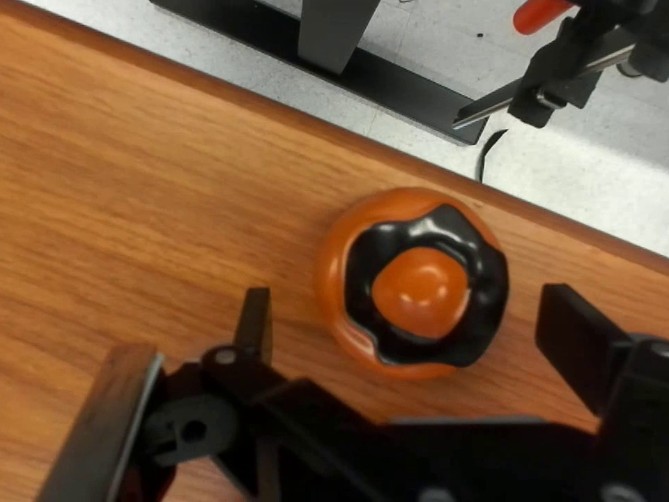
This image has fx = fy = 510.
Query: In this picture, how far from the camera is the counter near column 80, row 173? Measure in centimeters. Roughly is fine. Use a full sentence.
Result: Measured from the camera, the counter near column 80, row 173 is 18 centimeters away.
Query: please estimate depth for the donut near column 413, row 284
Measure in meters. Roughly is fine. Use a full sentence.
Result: Relative to the camera, the donut near column 413, row 284 sits at a depth of 0.17 meters.
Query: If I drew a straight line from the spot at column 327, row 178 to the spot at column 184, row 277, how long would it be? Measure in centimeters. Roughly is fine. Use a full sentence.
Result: The 3D distance between the spot at column 327, row 178 and the spot at column 184, row 277 comes to 6 centimeters.
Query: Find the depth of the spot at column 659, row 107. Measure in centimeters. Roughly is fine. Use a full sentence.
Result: From the lens, the spot at column 659, row 107 is about 104 centimeters away.
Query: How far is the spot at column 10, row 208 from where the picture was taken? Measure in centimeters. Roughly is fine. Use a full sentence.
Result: The distance between the lens and the spot at column 10, row 208 is 18 centimeters.
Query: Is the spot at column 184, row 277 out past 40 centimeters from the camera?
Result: no
